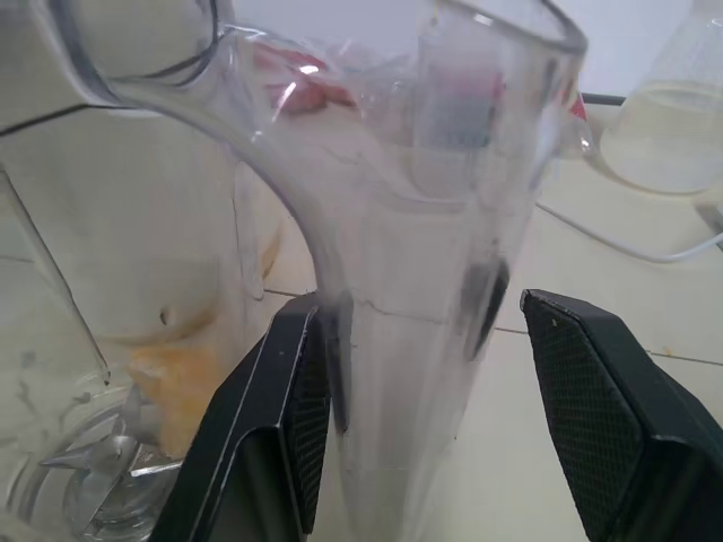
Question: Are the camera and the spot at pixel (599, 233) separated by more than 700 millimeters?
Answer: No.

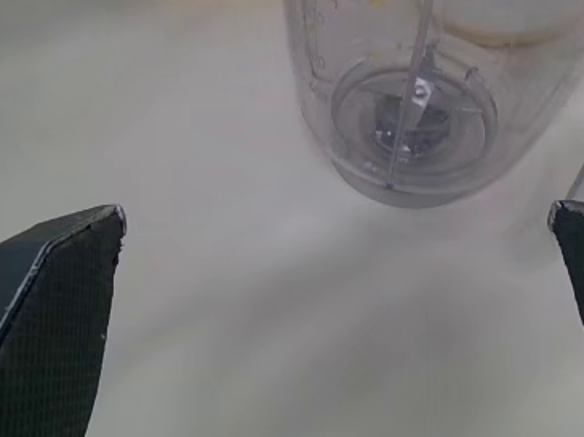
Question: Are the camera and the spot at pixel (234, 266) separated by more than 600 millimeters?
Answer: No.

